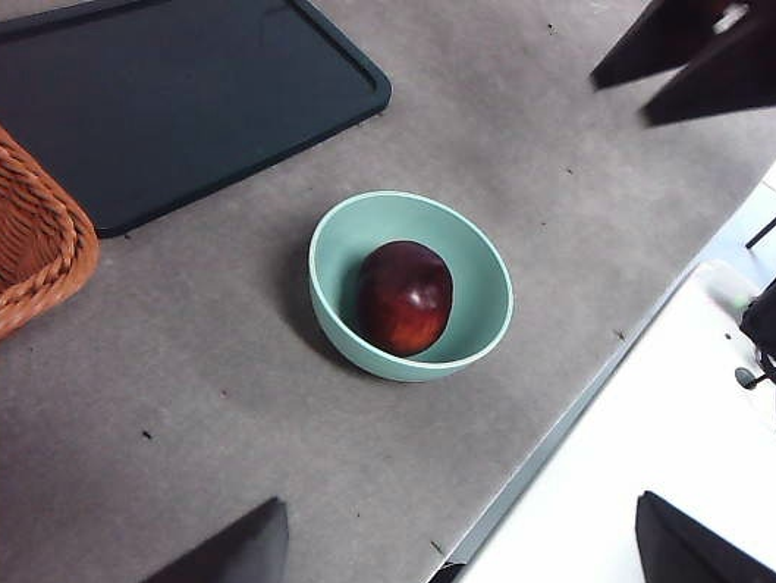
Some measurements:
Q1. Fingertips: closer than 0.1 meters to the bowl seen at <484, 316>? Answer yes or no.
A1. No

